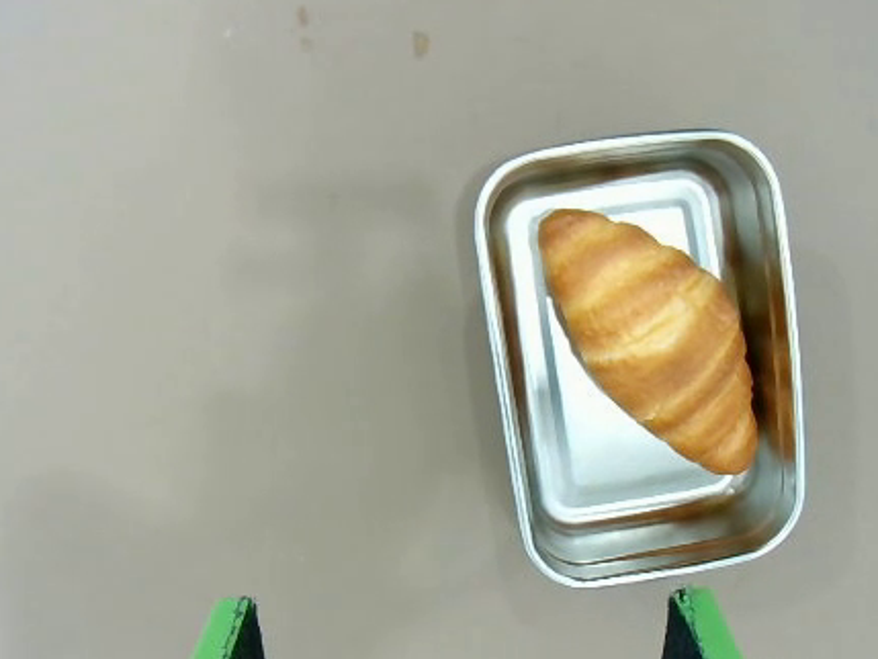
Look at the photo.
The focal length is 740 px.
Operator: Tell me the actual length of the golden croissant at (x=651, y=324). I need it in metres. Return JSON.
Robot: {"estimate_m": 0.118}
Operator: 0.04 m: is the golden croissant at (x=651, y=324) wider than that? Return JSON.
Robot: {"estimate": true}
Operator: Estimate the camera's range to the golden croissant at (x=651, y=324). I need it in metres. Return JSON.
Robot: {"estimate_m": 0.293}
